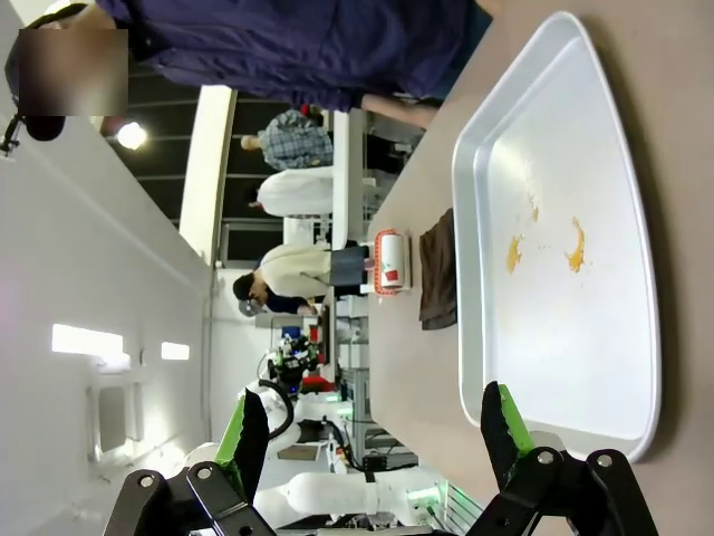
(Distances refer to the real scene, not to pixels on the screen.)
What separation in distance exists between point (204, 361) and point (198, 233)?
1719 mm

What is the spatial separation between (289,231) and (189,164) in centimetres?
169.7

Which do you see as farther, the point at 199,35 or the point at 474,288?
the point at 199,35

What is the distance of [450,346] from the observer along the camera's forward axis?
1.954ft

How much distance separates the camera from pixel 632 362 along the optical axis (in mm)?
235

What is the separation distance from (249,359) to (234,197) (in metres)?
2.271

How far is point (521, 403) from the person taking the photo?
37.9cm

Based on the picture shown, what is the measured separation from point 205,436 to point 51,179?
4220 millimetres

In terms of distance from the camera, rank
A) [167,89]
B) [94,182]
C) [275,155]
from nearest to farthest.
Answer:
[94,182], [275,155], [167,89]

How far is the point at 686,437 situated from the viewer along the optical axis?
17.3 cm

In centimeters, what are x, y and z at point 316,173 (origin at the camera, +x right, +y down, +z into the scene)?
(-37.2, -92.6, 361.6)

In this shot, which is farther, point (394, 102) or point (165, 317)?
point (165, 317)

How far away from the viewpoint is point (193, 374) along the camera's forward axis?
4784 millimetres

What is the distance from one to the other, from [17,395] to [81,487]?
3.016 ft

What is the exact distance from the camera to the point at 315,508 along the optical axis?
2.796ft

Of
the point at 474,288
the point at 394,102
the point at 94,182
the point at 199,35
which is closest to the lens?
the point at 474,288

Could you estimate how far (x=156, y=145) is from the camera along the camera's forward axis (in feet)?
15.666

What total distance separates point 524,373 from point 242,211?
18.345 ft

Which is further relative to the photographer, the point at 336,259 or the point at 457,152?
the point at 336,259

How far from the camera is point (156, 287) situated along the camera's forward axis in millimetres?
3704

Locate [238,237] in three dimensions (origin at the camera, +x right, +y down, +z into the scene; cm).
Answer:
(-169.3, -54.7, 562.3)

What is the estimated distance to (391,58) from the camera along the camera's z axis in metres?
0.642

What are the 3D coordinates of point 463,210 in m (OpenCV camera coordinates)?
(0.136, -0.083, 0.505)
